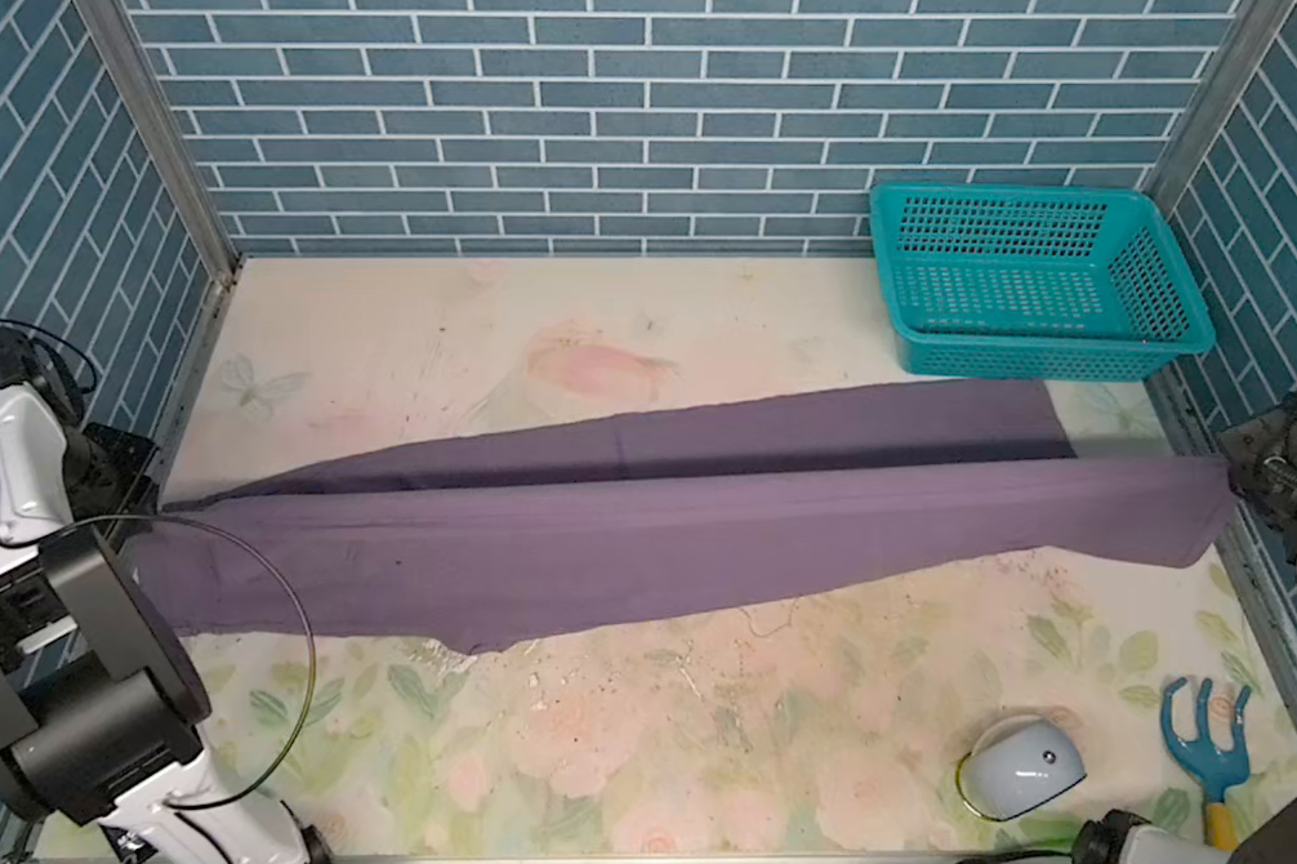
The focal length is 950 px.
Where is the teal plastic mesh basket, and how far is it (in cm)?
(972, 281), 122.5 cm
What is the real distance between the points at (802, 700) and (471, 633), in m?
0.317
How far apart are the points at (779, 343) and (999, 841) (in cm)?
56.2
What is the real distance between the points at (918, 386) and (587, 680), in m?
0.499
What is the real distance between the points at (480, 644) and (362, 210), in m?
0.588
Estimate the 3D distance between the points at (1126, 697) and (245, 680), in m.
0.827
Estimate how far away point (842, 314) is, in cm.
120.2
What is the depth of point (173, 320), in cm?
116.3
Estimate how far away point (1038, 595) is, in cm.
96.0
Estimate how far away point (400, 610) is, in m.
0.904
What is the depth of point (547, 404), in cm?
109.1
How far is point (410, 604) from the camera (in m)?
0.919
